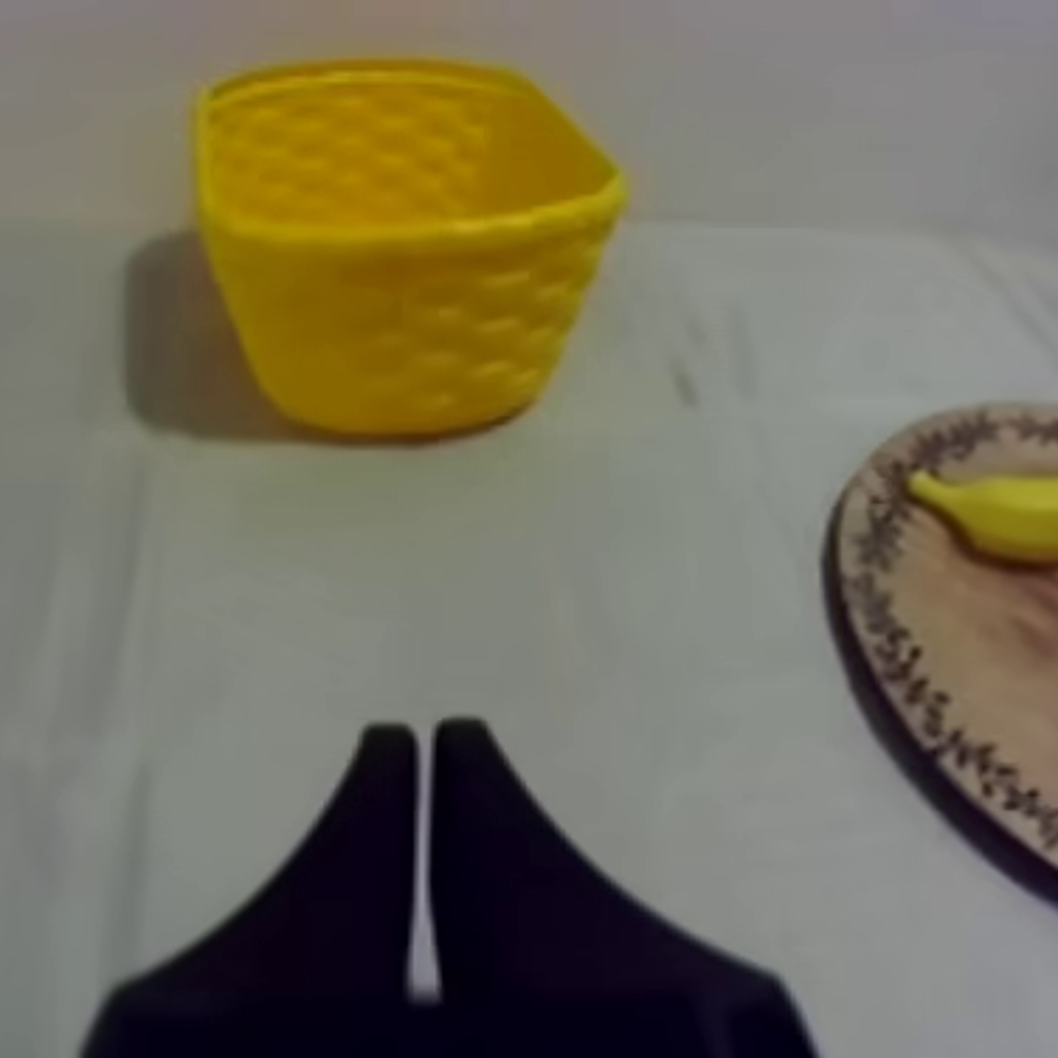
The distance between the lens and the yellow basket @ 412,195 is 63.5 centimetres.
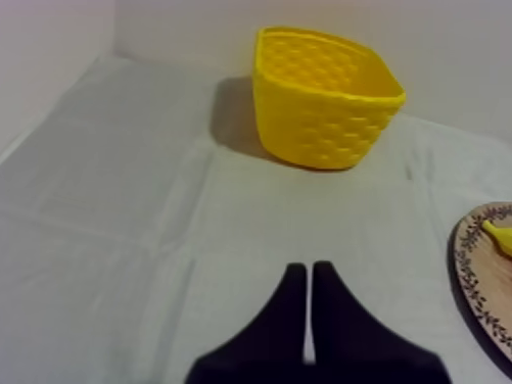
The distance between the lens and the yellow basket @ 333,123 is 44.2 centimetres.
